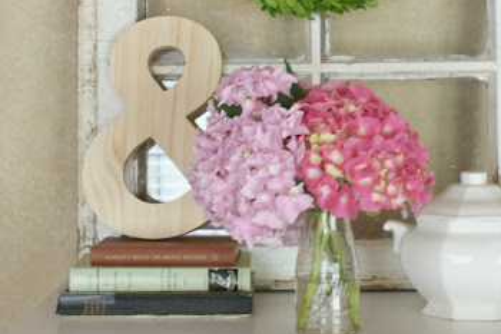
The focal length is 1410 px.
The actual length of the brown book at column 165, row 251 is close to 0.17 m.
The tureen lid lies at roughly 1.62 m from the camera.
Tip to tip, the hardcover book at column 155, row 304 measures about 0.22 m.
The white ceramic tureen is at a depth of 1.57 m.
